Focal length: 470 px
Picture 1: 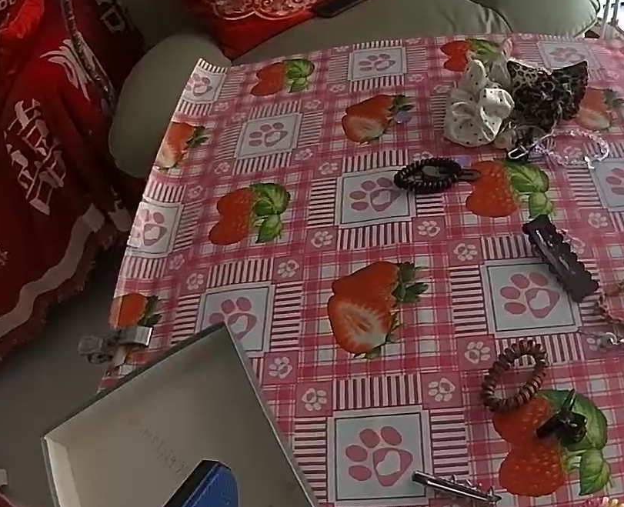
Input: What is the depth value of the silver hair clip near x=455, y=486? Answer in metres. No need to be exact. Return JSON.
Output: {"answer_m": 0.28}
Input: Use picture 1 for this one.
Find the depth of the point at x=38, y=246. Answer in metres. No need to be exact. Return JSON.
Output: {"answer_m": 1.02}
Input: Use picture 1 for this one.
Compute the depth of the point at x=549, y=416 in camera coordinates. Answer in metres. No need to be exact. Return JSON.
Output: {"answer_m": 0.29}
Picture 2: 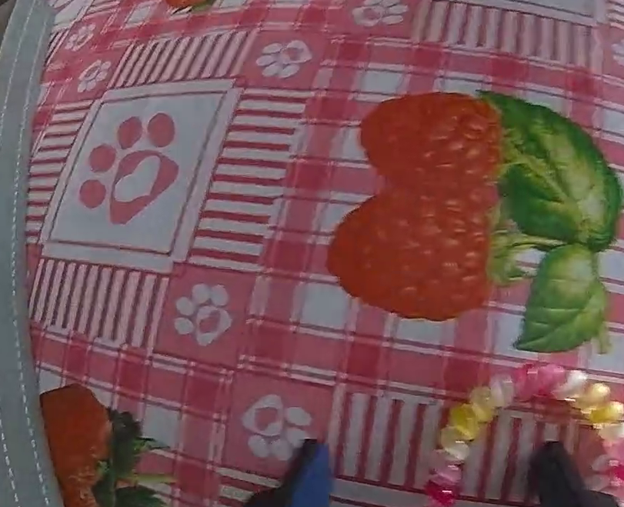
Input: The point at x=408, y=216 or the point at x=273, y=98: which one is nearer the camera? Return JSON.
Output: {"answer": "point at x=408, y=216"}
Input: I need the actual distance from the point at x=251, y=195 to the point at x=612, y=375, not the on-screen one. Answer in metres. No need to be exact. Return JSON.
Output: {"answer_m": 0.12}
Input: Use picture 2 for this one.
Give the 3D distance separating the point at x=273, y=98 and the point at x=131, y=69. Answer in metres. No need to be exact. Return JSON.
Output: {"answer_m": 0.08}
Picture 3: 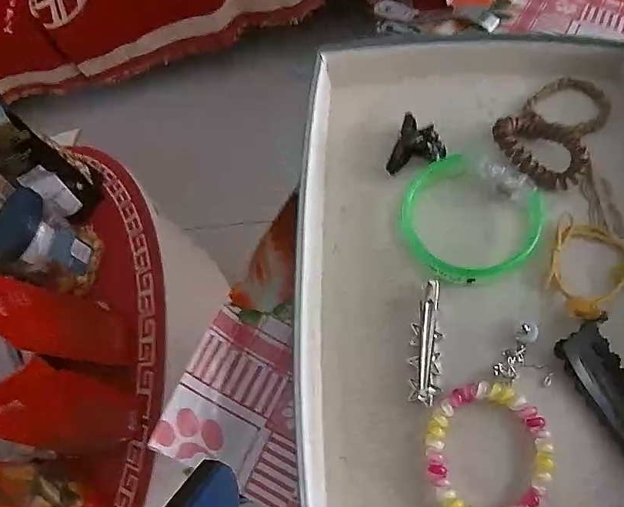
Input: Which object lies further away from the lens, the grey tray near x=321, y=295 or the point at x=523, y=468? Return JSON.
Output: {"answer": "grey tray near x=321, y=295"}
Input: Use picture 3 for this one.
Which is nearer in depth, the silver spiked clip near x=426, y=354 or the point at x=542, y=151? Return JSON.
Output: {"answer": "silver spiked clip near x=426, y=354"}
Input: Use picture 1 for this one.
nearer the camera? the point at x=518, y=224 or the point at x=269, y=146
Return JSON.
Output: {"answer": "point at x=518, y=224"}
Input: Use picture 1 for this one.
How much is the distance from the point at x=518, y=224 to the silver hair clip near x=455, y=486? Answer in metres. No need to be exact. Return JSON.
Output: {"answer_m": 0.24}
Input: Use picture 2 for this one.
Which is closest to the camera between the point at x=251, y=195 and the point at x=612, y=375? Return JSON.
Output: {"answer": "point at x=612, y=375"}
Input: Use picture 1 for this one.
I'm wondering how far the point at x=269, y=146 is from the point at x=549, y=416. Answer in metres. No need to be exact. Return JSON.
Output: {"answer_m": 0.41}
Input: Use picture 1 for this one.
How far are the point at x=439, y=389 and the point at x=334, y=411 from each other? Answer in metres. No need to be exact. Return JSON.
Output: {"answer_m": 0.08}
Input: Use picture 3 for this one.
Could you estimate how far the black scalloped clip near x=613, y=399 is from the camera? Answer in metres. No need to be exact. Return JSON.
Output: {"answer_m": 0.19}
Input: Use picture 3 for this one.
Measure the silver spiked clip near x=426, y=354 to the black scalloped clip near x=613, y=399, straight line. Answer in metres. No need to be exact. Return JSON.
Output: {"answer_m": 0.10}
